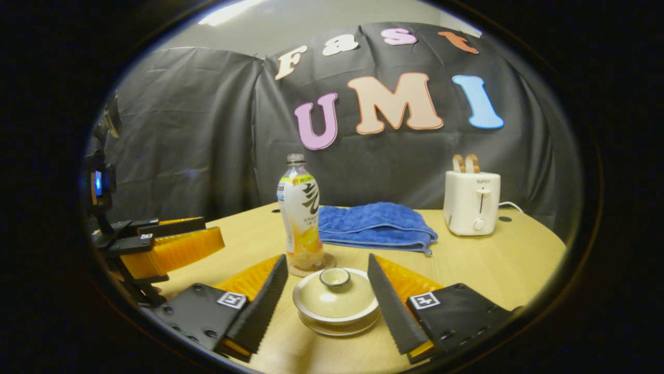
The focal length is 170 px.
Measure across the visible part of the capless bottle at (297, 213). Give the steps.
Actual span ≈ 5.5 cm
Endpoints: (282, 216), (318, 210)
Span in pixels = √((318 - 282)² + (216 - 210)²) = 36 px
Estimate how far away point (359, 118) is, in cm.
63.4
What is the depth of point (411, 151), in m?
0.56
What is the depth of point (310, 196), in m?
0.23
